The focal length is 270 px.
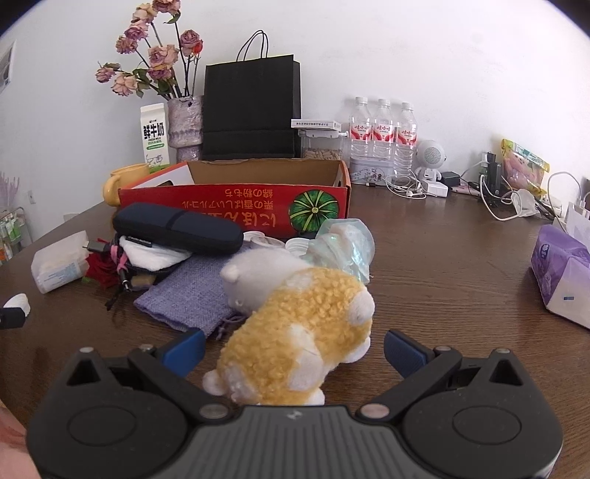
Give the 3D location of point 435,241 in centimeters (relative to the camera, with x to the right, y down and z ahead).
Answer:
(19.5, -3.5, 34.9)

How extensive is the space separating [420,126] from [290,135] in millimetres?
371

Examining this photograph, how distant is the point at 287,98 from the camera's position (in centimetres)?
56.7

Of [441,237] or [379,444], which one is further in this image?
[441,237]

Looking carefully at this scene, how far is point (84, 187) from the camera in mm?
914

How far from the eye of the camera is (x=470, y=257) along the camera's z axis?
311 millimetres

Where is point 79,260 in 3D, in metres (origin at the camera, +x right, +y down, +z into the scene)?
(-0.245, -0.006, 0.239)

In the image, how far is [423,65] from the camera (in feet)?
1.790

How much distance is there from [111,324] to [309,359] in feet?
0.600

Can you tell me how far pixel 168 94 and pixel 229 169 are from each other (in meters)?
0.391

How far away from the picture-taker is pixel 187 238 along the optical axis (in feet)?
0.791

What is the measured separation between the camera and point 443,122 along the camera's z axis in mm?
615

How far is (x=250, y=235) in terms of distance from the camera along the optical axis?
0.327 m

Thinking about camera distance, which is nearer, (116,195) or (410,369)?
(410,369)

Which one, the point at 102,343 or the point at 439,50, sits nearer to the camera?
the point at 102,343

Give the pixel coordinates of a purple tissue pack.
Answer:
(562,273)

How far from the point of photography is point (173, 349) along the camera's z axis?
3.76 inches

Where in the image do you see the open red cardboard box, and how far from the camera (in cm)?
(240, 206), 32.0 cm

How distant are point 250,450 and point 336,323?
4.02 inches
